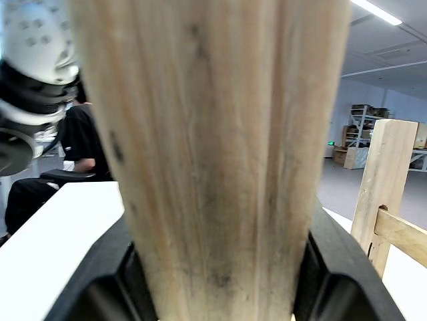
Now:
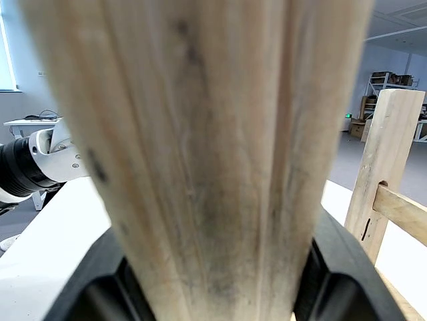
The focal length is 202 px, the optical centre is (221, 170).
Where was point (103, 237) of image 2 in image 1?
on the gripper
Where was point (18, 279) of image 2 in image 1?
out of view
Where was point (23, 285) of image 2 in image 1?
out of view
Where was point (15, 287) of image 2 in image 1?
out of view
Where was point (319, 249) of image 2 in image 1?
on the gripper
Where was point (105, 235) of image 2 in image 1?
on the gripper
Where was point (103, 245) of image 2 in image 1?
on the gripper
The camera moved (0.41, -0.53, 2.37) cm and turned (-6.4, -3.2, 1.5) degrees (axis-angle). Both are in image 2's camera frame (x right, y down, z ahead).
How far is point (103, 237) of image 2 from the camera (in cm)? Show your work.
In image 1: it moves with the camera, so can't triangulate
Depth ≈ 6.5 cm
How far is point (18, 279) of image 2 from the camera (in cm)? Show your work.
In image 1: out of view, so can't triangulate
Depth ≈ 26.0 cm
